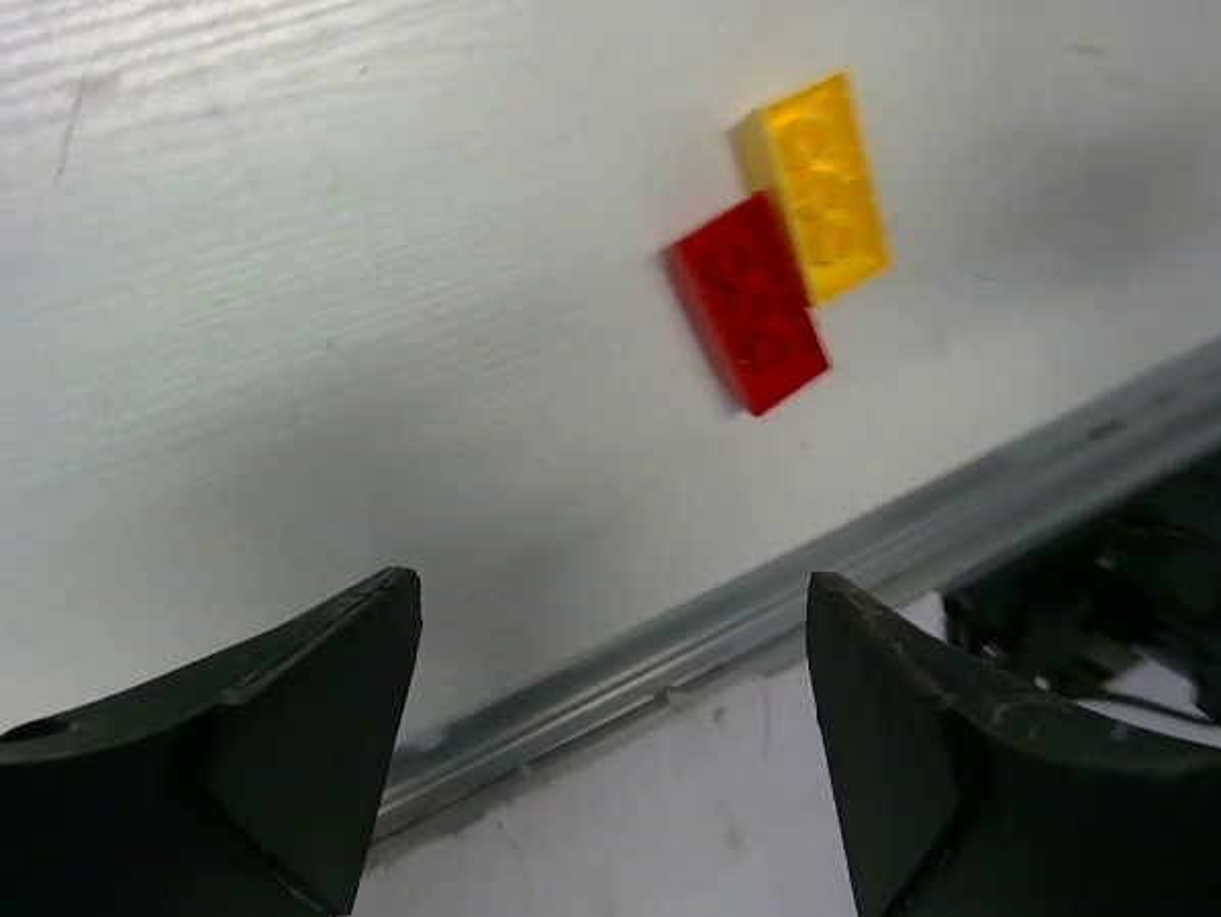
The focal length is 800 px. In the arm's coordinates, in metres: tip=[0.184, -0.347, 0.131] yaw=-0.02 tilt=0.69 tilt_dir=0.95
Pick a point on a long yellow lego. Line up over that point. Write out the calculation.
Long yellow lego: pixel (801, 148)
Going straight down, the gripper lands at: (462, 439)
Offset right in the image ≈ 0.103 m
Offset up in the image ≈ 0.085 m
Image right, in the arm's axes = (cos(yaw), sin(yaw)) = (cos(-0.02), sin(-0.02)) = (1.000, -0.020)
Image up, in the arm's axes = (-sin(yaw), cos(yaw)) = (0.020, 1.000)
Move = offset right * image right + offset up * image up = 0.103 * (1.000, -0.020) + 0.085 * (0.020, 1.000) = (0.105, 0.083) m
Target = tip + move = (0.184, -0.347) + (0.105, 0.083) = (0.289, -0.264) m
Length of the move = sqrt(0.105^2 + 0.083^2) = 0.134 m
Lined up already (within 0.02 m)? 0.134 >= 0.02, so no
